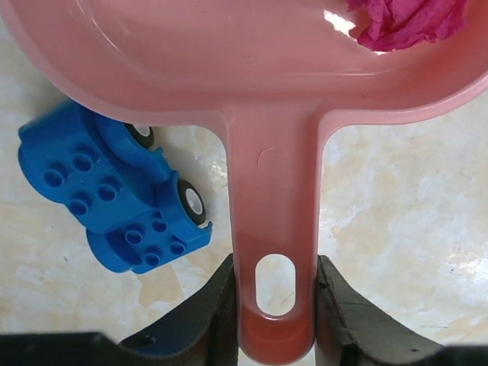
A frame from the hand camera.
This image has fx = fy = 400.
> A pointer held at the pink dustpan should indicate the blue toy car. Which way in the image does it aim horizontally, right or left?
left
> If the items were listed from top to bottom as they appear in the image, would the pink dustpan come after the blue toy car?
no
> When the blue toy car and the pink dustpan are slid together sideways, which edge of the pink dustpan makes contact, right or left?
left
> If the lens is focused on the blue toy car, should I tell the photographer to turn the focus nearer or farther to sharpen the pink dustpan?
nearer
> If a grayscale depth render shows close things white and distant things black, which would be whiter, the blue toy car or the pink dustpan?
the pink dustpan
